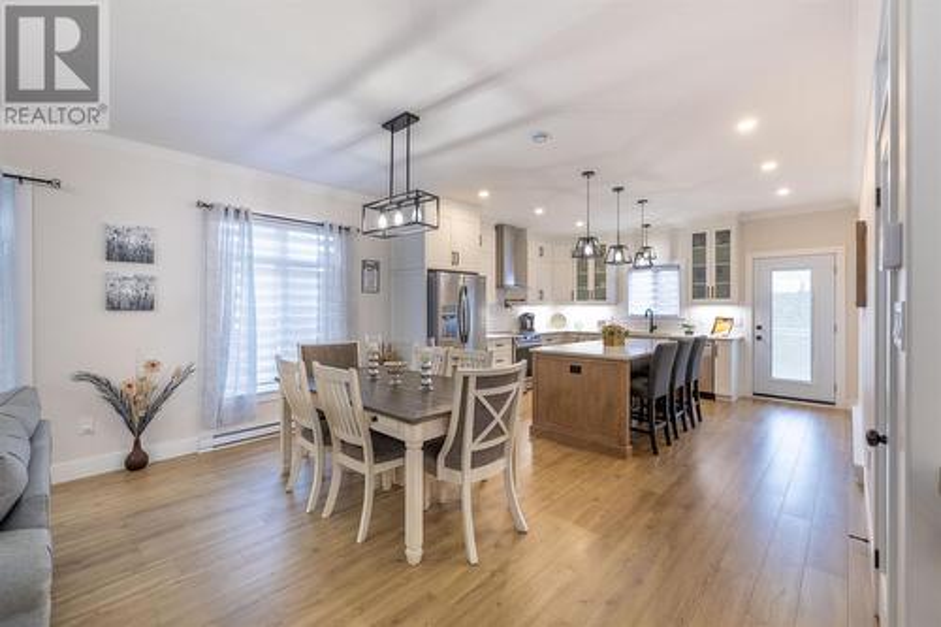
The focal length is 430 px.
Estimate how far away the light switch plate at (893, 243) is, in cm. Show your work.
Edges: (891, 222), (891, 270)
True size ≈ 13.8 cm
Size in the image = 270 - 222 = 48 px
Depth = focal length · true size / size in the image = 430 · 13.8 / 48 = 123.6 cm
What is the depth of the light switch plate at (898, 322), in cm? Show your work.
Edges: (900, 300), (898, 350)
True size ≈ 14.3 cm
Size in the image = √((900 - 898)² + (350 - 300)²) = 50 px
Depth = focal length · true size / size in the image = 430 · 14.3 / 50 = 123.0 cm
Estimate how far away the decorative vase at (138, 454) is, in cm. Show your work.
Edges: (137, 436), (137, 471)
True size ≈ 28.1 cm
Size in the image = 471 - 436 = 35 px
Depth = focal length · true size / size in the image = 430 · 28.1 / 35 = 345.2 cm
